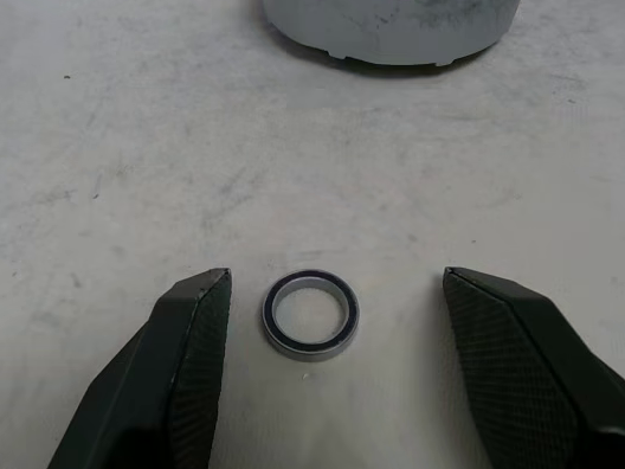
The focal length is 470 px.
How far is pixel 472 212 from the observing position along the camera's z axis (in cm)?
11.7

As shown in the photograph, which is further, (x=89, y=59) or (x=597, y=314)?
(x=89, y=59)

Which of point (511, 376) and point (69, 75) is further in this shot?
point (69, 75)

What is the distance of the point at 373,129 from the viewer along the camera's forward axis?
136mm

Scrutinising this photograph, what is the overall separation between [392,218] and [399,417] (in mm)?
48

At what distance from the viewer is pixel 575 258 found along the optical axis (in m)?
0.109

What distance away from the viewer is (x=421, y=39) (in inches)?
5.50

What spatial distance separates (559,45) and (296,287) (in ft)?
0.438

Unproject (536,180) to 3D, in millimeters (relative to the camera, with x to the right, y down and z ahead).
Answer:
(58, -14, 124)

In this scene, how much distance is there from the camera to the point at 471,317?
0.309ft

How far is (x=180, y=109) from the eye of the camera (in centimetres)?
13.8

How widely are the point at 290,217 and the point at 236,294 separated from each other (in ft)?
0.082

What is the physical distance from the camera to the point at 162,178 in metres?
0.121

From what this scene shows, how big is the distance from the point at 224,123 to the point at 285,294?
6.0cm

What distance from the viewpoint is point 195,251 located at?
4.22 inches

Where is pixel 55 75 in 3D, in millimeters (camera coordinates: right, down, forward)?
(-83, -52, 146)

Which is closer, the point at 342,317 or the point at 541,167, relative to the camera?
the point at 342,317

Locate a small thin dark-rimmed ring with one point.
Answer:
(310, 313)
